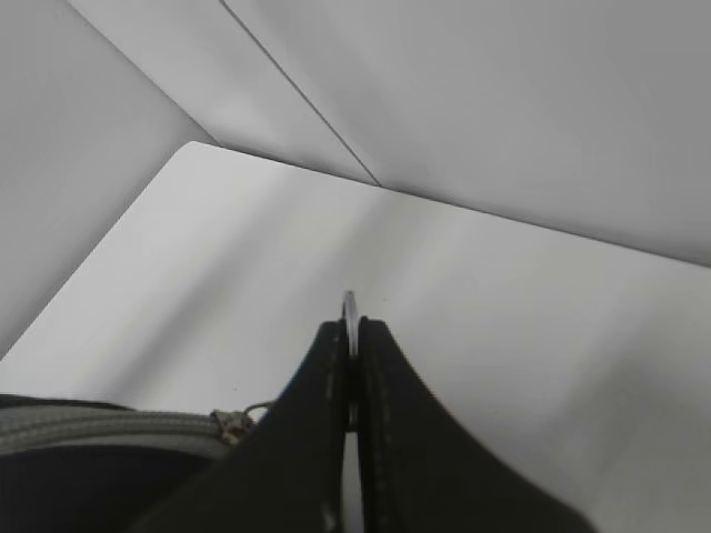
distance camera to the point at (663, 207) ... 0.197 m.
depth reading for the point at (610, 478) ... 0.186 m.
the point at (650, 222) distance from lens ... 0.210 m.
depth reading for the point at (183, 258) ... 0.471 m.
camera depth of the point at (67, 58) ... 0.622 m.
